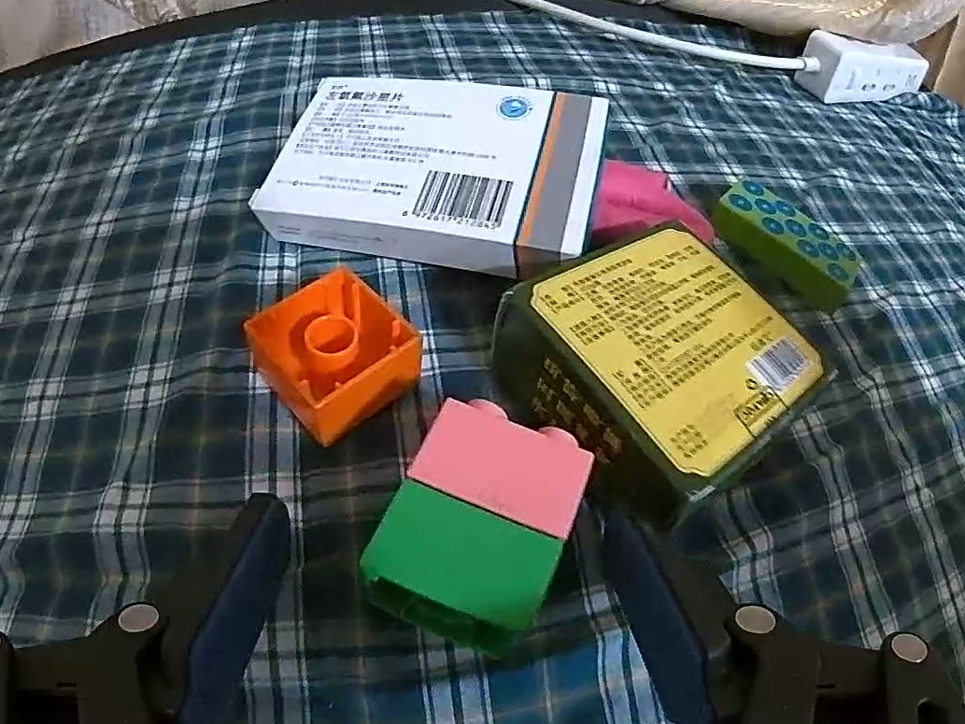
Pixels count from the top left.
### Starting from the middle of the photo, should the arm slide right or left to avoid the orange block seen at (x=336, y=362)?
right

### If the green studded brick seen at (x=784, y=240) drifted to the right in the image and the pink-on-green block seen at (x=480, y=531) didn't move, would the two get closer horizontally?
no

### To move the pink toy to the centre of the picture, should it be slid left or right?
left

### With pixel x increasing to the right, is the image centre's x minus the orange block seen at (x=336, y=362)'s x-coordinate negative or positive?
positive

### Rotating the picture 90 degrees counterclockwise, which would sit farther left, the pink toy or the pink-on-green block seen at (x=480, y=531)?
the pink toy

